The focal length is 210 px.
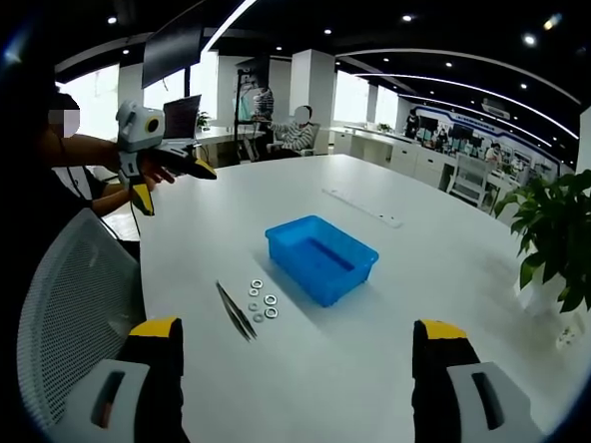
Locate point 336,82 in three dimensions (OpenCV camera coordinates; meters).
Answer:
(1.053, -3.643, 4.560)

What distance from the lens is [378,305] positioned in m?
0.29

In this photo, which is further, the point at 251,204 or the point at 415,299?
the point at 251,204

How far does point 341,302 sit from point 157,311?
284 mm

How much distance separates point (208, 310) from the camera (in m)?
0.27

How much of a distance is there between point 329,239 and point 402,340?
0.755ft

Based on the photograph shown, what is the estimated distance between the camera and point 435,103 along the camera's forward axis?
15.740ft

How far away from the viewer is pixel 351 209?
1.933 feet

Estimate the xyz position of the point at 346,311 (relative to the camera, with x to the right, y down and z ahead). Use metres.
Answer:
(0.075, 0.132, 0.282)

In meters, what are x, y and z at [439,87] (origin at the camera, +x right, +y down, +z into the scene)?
(4.037, -3.858, 4.002)

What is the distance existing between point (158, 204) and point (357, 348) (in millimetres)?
656

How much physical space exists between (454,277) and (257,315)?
1.293 ft

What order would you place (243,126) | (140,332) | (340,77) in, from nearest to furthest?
(140,332)
(243,126)
(340,77)

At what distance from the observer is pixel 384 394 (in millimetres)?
165

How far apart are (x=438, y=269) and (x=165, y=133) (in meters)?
1.30

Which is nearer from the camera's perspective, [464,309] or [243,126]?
[464,309]

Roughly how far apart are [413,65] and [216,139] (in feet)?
15.66

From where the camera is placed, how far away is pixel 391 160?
254.1 centimetres

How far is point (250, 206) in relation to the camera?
0.57 meters

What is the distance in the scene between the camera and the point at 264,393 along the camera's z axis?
6.74 inches

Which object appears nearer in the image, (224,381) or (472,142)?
(224,381)

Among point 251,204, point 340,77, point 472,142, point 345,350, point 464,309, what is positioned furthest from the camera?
point 340,77

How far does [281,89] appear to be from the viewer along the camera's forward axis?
13.577ft
